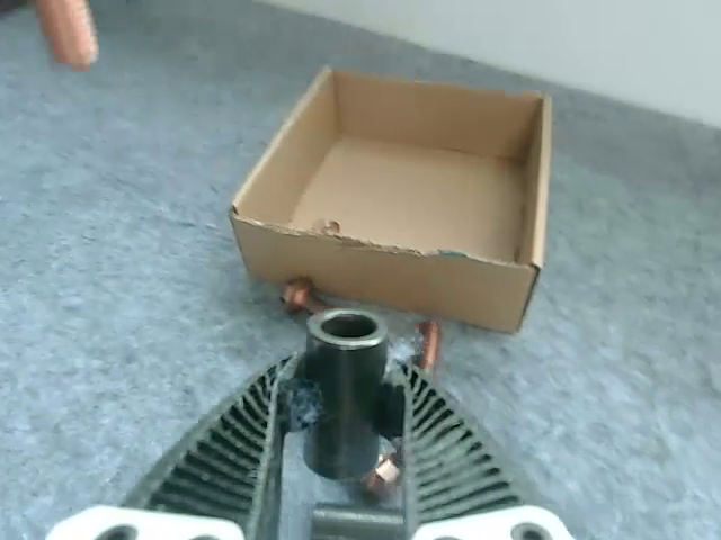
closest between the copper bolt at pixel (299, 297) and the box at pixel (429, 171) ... copper bolt
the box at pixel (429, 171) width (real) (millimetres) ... 152
